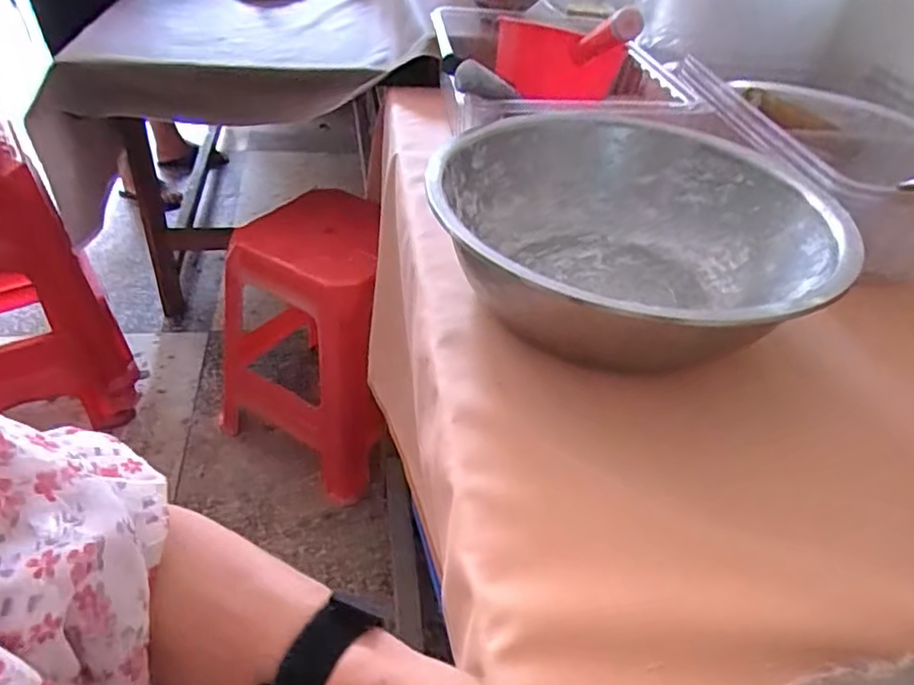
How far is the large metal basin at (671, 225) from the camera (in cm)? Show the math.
Edge pixels: (451, 242), (863, 242)
Actual size ~ 37.1 cm
Apparent size = 863 - 451 = 412 px
Focal length ~ 630 px
Distance = focal length * actual size / apparent size = 630 * 37.1 / 412 = 56.7 cm
